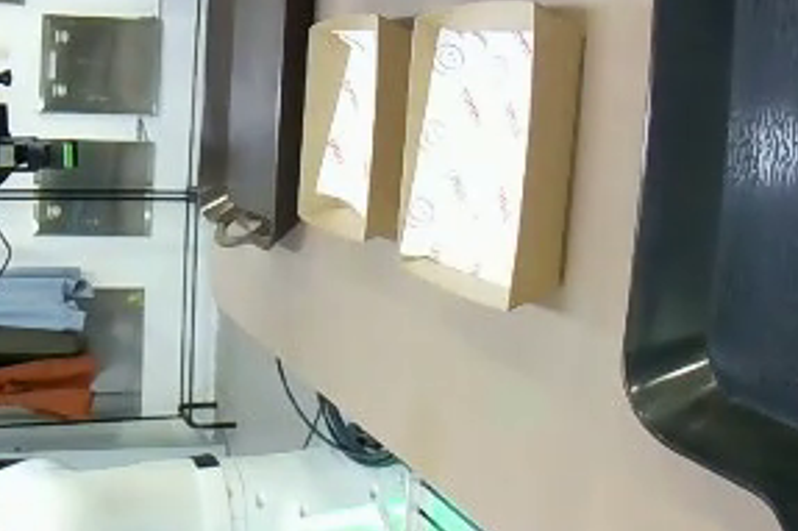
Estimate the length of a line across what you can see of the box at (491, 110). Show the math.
True size ≈ 15.0 cm
Edge pixels: (474, 301), (501, 2)
Size in the image = √((501 − 474)² + (301 − 2)²) = 300 px
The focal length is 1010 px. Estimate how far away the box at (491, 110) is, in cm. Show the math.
Distance from the camera = focal length × true size ÷ size in the image = 1010 × 15.0 ÷ 300 = 50.5 cm
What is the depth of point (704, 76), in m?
0.35
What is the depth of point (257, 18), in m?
0.91
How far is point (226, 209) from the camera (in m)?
1.02
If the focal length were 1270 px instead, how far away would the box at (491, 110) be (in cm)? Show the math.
Distance from the camera = focal length × true size ÷ size in the image = 1270 × 15.0 ÷ 300 = 63.5 cm
